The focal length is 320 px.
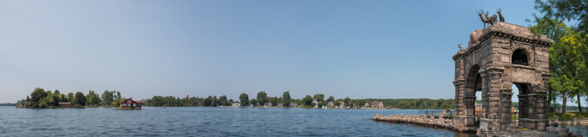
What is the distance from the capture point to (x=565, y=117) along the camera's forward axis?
3825 centimetres

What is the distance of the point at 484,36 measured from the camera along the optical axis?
2322 cm

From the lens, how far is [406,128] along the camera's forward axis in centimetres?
3894

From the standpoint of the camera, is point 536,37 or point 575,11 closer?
point 575,11

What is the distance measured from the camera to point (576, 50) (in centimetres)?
3131

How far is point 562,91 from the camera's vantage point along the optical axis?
39.9 meters

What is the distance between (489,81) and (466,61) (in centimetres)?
614

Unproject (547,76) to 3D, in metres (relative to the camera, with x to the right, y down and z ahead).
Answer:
(18.56, 0.57, 23.80)

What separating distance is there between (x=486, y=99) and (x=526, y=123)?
4.43 meters

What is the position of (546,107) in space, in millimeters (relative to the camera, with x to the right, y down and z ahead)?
(18678, 2891, 24000)

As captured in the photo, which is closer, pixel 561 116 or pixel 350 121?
pixel 561 116

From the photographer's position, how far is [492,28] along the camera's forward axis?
22.1m

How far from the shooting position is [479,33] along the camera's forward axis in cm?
2655

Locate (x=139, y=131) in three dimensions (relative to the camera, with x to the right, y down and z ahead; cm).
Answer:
(-1723, 695, 3609)

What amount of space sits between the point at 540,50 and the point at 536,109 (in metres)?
4.40

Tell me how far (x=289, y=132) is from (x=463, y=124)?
58.9 feet

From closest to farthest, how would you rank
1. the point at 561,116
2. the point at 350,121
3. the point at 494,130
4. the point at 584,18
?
the point at 584,18
the point at 494,130
the point at 561,116
the point at 350,121

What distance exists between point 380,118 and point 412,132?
72.8ft

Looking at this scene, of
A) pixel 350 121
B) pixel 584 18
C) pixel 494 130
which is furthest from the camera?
pixel 350 121

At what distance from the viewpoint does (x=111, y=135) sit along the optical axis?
31641 millimetres

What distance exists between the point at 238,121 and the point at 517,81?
43.6 meters

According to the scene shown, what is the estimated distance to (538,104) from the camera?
23.6 m

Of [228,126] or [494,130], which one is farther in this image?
[228,126]
